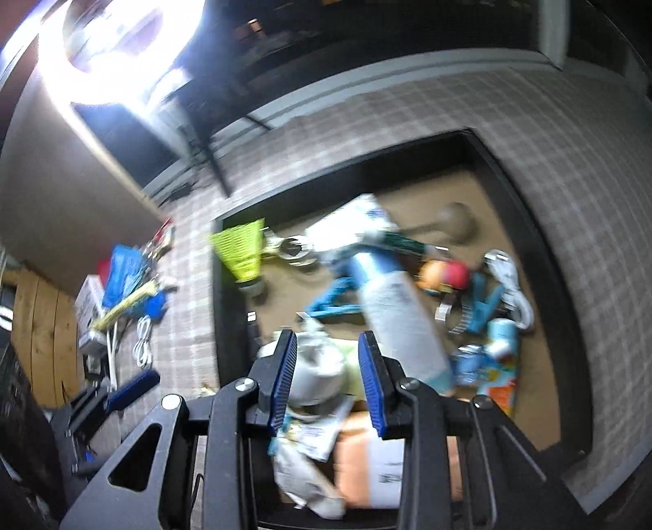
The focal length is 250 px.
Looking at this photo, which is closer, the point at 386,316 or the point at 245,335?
the point at 386,316

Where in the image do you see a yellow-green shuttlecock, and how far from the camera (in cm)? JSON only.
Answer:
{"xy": [240, 253], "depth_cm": 26.9}

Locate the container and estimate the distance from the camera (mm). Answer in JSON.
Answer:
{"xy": [505, 191], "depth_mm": 183}

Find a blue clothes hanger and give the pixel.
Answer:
(335,294)

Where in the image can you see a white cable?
(514, 285)

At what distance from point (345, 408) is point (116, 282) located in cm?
46.6

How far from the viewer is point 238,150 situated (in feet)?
1.387

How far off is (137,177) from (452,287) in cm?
64.9

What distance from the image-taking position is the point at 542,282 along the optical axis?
15.6cm

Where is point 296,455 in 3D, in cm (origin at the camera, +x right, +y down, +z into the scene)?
(-2.6, 15.7, 17.6)

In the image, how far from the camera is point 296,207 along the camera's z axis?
0.963 feet

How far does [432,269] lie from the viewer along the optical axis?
0.685ft

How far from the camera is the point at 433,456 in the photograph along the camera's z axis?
0.045 metres

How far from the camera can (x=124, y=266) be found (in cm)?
37.1

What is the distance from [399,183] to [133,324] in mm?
515

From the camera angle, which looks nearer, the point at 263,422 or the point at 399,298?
the point at 263,422

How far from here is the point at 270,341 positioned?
260mm

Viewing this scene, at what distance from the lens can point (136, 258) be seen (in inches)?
15.15

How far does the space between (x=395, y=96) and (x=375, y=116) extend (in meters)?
0.067

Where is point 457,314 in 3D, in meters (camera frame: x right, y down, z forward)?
(0.117, 0.036, 0.203)
